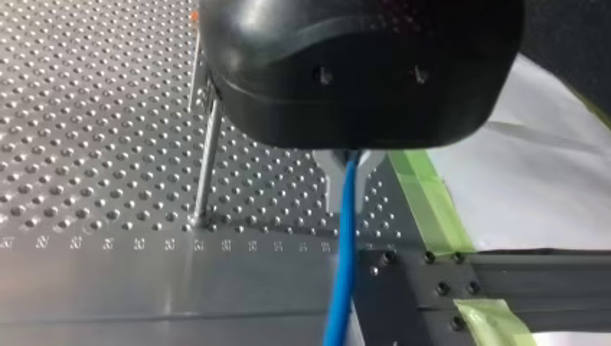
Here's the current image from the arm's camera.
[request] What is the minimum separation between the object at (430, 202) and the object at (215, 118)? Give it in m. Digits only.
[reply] 0.191
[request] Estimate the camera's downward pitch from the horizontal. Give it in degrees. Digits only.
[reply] 42
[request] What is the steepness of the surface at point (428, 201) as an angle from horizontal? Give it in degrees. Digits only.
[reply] 0
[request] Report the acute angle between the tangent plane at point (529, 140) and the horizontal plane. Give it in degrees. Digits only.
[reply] 1
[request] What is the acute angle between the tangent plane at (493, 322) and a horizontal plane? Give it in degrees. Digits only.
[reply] 5
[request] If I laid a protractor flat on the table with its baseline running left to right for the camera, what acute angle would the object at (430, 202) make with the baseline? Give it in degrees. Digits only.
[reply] 80
